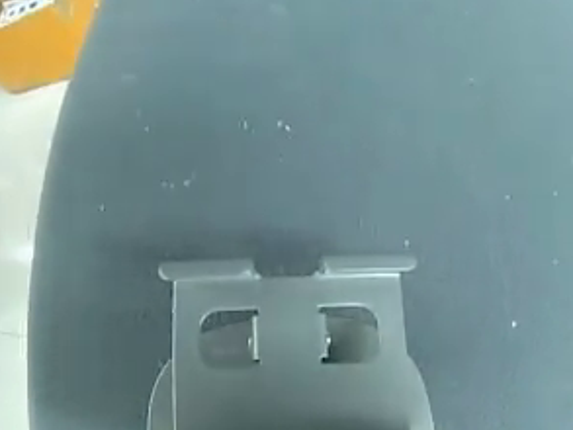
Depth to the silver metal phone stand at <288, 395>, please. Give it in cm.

9.7

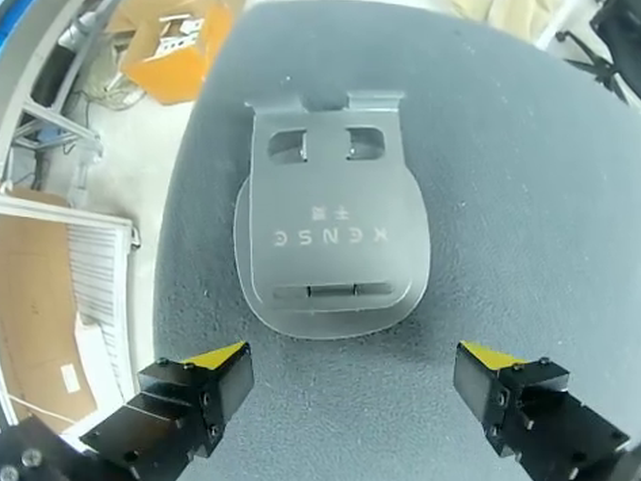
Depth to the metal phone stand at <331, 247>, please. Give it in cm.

10.2

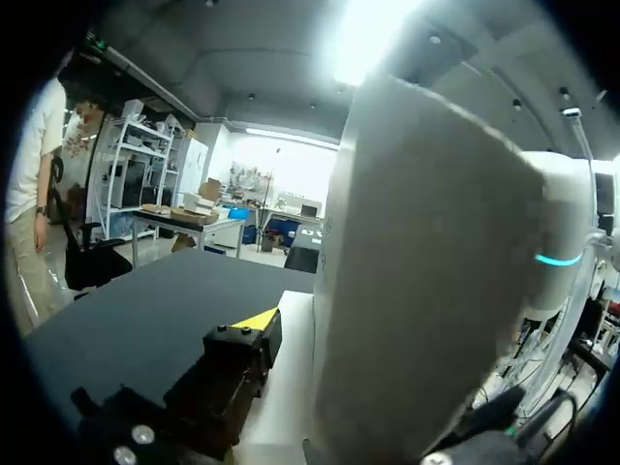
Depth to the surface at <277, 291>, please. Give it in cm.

55.3

